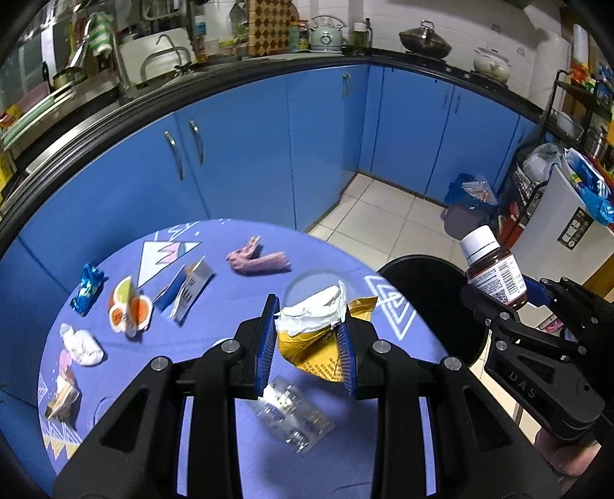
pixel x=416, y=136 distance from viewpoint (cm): 108
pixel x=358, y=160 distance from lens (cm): 139
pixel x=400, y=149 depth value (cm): 120
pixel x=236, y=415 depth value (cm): 17
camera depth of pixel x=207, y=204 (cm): 53
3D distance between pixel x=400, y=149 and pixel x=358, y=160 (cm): 28
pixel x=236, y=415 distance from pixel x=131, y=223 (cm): 39
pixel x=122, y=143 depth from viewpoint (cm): 28
